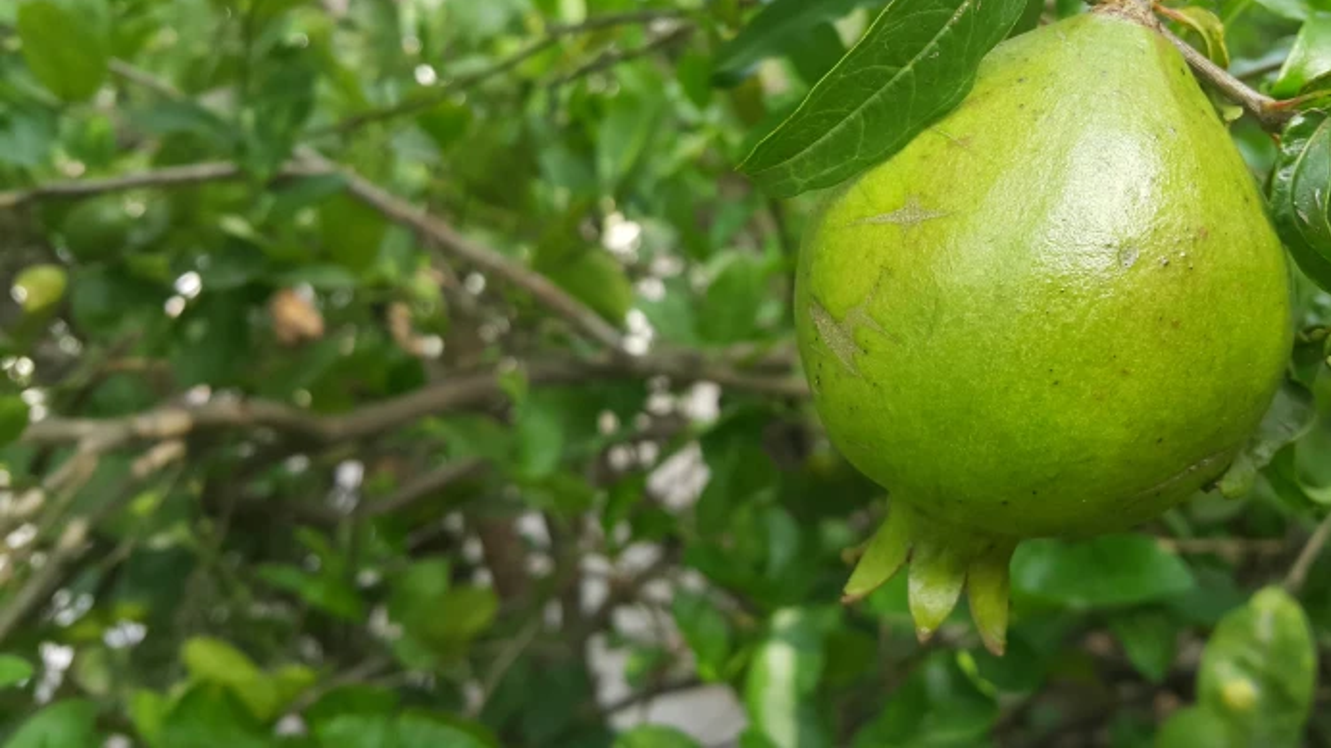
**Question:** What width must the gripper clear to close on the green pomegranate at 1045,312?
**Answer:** 2.9 inches.

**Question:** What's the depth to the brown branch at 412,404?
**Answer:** 20.0 inches.

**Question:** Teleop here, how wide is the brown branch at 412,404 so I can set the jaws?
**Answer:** 0.4 inches.

